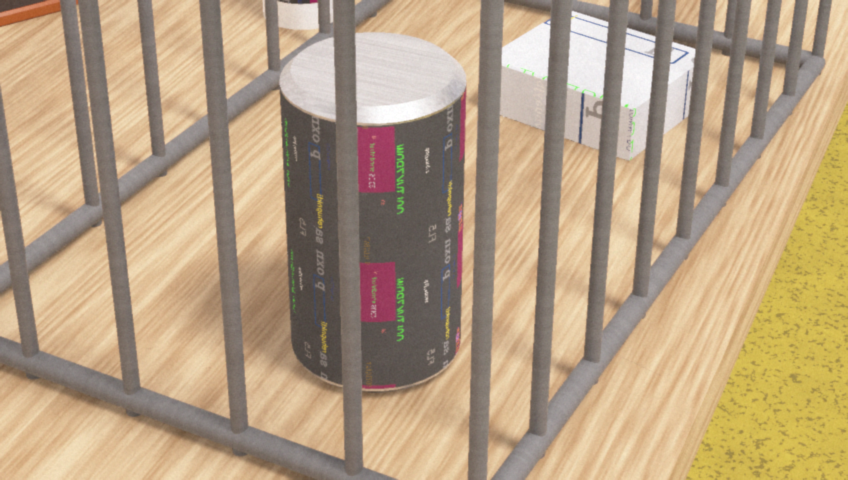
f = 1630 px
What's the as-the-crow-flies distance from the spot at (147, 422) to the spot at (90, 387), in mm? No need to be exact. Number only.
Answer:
25
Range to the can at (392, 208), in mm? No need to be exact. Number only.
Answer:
569
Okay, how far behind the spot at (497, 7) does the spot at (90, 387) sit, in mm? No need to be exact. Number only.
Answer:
162
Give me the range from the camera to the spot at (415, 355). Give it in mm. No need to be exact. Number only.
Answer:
607
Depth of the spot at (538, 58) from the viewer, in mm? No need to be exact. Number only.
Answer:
791
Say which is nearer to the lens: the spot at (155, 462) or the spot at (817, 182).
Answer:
spot at (155, 462)
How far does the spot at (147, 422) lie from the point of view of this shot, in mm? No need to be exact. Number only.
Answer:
601
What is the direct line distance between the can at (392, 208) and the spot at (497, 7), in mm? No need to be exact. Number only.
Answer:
140
